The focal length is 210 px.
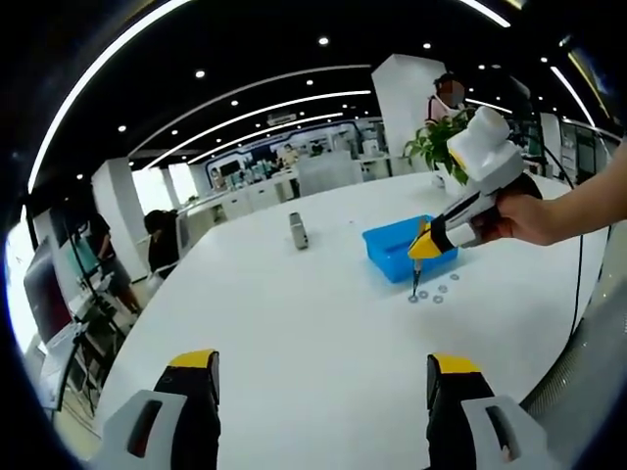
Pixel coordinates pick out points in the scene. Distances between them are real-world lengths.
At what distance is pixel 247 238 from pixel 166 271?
1.14m

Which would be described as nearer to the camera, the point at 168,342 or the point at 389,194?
the point at 168,342

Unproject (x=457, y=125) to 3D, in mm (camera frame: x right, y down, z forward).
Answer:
(449, -439, 499)

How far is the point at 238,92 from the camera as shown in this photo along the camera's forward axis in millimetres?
2694

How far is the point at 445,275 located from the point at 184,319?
0.53 m

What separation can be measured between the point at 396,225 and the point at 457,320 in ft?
0.79

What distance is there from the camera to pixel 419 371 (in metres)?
0.19

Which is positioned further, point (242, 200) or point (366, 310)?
point (242, 200)

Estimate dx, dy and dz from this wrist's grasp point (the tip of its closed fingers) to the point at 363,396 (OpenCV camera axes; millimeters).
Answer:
(38, 93, 66)

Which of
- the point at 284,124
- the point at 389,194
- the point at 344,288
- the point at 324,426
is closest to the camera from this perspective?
the point at 324,426

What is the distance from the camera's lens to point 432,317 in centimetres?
24.9

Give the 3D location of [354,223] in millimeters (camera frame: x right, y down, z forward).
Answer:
(84, -90, 601)

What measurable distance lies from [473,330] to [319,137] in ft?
18.08

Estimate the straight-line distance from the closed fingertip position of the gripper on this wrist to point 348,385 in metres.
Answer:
0.12

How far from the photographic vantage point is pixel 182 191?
177.25 inches

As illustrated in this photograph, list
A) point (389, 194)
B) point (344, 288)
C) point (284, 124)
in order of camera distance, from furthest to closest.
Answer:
1. point (284, 124)
2. point (389, 194)
3. point (344, 288)

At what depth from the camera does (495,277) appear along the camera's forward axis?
0.27 meters

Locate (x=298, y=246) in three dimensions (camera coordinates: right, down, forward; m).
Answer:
(-0.068, -0.020, 0.517)

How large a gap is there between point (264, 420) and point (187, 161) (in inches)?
254.78

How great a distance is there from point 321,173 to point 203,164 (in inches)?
197.84

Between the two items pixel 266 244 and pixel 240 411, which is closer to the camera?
pixel 240 411

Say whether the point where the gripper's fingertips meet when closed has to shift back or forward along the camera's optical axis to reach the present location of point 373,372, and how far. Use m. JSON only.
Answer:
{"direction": "forward", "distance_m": 0.089}

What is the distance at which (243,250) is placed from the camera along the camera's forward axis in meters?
0.62

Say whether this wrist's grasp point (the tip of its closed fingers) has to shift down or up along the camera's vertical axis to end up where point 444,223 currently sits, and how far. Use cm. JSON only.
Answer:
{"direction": "up", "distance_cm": 9.3}

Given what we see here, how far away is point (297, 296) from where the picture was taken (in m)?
0.36

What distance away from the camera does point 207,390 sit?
0.200 ft

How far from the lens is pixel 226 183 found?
4550 mm
